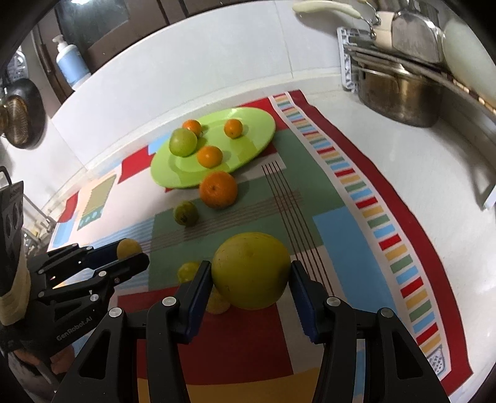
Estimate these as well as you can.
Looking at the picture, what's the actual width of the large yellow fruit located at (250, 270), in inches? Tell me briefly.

Around 1.8 inches, I'd say.

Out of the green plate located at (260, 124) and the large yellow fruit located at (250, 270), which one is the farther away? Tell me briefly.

The green plate, by depth.

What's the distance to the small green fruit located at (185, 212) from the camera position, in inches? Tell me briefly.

Estimated at 7.9 inches.

